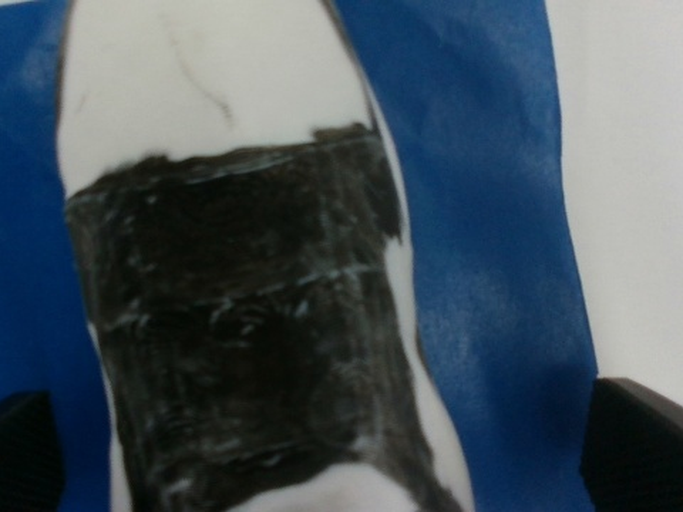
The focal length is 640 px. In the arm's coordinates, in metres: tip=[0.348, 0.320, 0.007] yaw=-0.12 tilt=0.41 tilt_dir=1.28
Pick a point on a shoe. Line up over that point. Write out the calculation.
Shoe: pixel (236, 327)
Where the gripper would land: (337, 432)
Error right in the image ≈ -0.018 m
Error up in the image ≈ 0.021 m
Image right, in the arm's axes = (cos(yaw), sin(yaw)) = (cos(-0.12), sin(-0.12)) = (0.993, -0.120)
Image up, in the arm's axes = (-sin(yaw), cos(yaw)) = (0.120, 0.993)
Move = error right · image right + error up · image up = -0.018 · (0.993, -0.120) + 0.021 · (0.120, 0.993) = (-0.015, 0.023) m
New position = tip + move = (0.348, 0.320) + (-0.015, 0.023) = (0.333, 0.343) m
Length of the move = √((-0.015)² + 0.023²) = 0.027 m
Lined up to begin with (within 0.02 m)? 0.027 ≥ 0.02, so no
